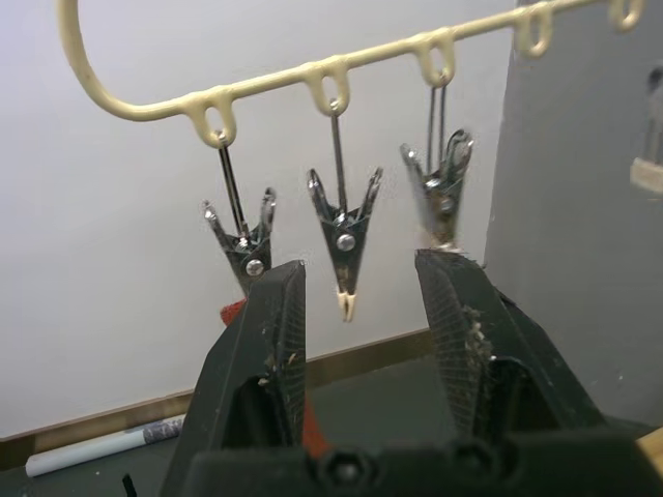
Now find how far the surface at (319, 78) is from the surface at (269, 87). Use a full sentence. distance from the surface at (269, 87) to the surface at (319, 78) is roughly 0.9 in
depth of the surface at (491, 148)
Use a full sentence. Along the camera's viewing axis, the surface at (491, 148) is 36.7 in out.
Which object lies further away from the lens, the surface at (319, 78) or the surface at (248, 356)? Use a full sentence. Depth comparison of the surface at (319, 78) and the surface at (248, 356): the farther is the surface at (319, 78).
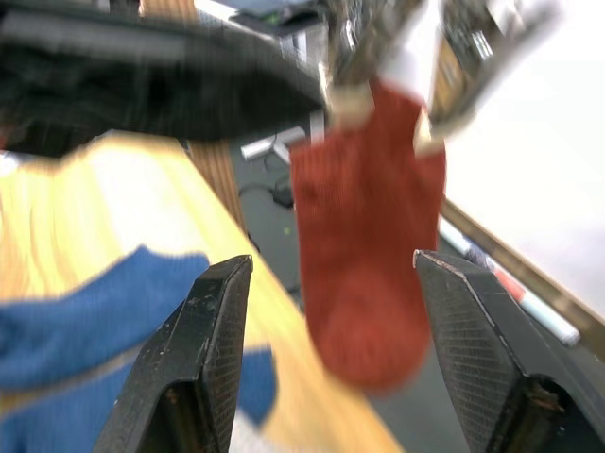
Now find how far the surface at (265, 435) is from the surface at (215, 323). Use a full sentence. distance from the surface at (215, 323) to the surface at (265, 435) is roughly 7.7 in
depth of the surface at (59, 334)
Use a full sentence. Along the camera's viewing axis, the surface at (59, 334) is 10.8 in out.
Which object lies further away from the lens, the surface at (491, 362) or the surface at (265, 435)? Use a full sentence. Depth comparison of the surface at (491, 362) and the surface at (265, 435): the farther is the surface at (265, 435).
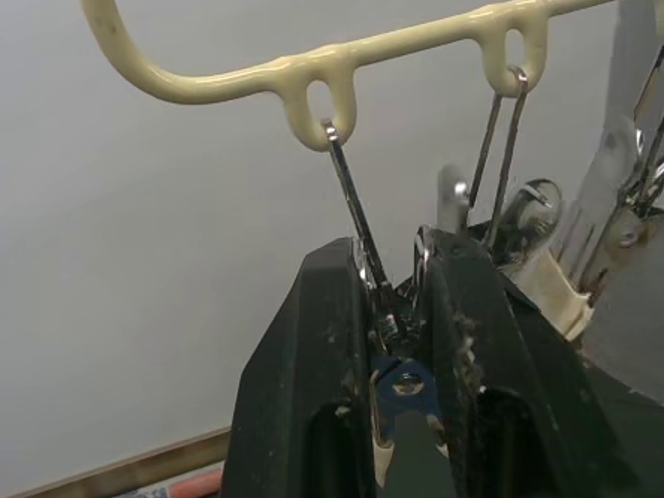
Now find how far the surface at (519, 322) is from the surface at (486, 462). Use a full sentence. distance from the surface at (486, 462) to the surface at (519, 322) is roughly 0.7 in
depth of the surface at (259, 391)
Use a full sentence. Along the camera's viewing axis, the surface at (259, 391) is 2.7 in out.
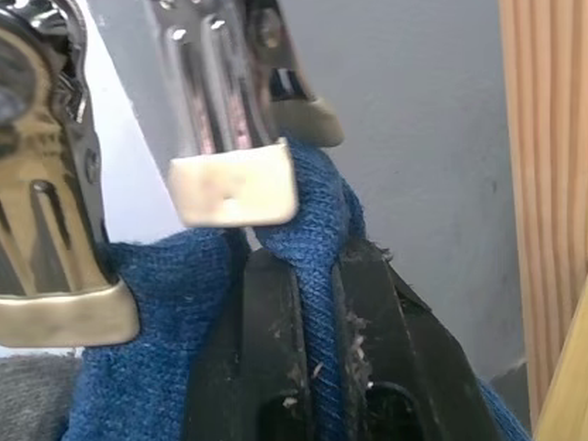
Now find how far the surface at (23, 290) is from the surface at (79, 417). Use a full sentence. distance from the surface at (79, 417) to the surface at (23, 290) is roughly 0.9 in
depth of the surface at (23, 290)
Use a full sentence. Along the camera's viewing axis, the surface at (23, 290) is 3.5 in out.
